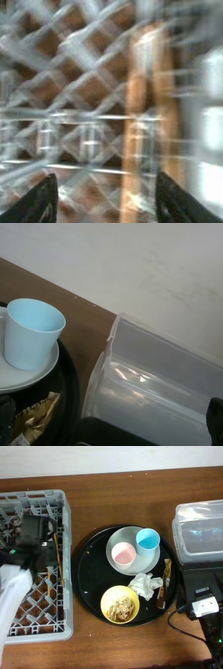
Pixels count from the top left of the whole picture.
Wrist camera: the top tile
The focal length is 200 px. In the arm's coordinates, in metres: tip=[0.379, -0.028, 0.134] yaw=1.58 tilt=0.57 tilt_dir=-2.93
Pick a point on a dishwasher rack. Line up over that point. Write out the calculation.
Dishwasher rack: pixel (1, 125)
Going straight down, the gripper lands at: (121, 156)
Offset right in the image ~ -0.140 m
Offset up in the image ~ 0.031 m
Image right, in the arm's axes = (cos(yaw), sin(yaw)) = (cos(1.58), sin(1.58)) = (-0.009, 1.000)
Image up, in the arm's axes = (-sin(yaw), cos(yaw)) = (-1.000, -0.009)
Move = offset right * image right + offset up * image up = -0.140 * (-0.009, 1.000) + 0.031 * (-1.000, -0.009) = (-0.030, -0.140) m
New position = tip + move = (0.379, -0.028) + (-0.030, -0.140) = (0.349, -0.168) m
Length of the move = sqrt((-0.030)**2 + (-0.140)**2) = 0.143 m
Lined up to begin with (within 0.02 m)? 0.143 >= 0.02, so no
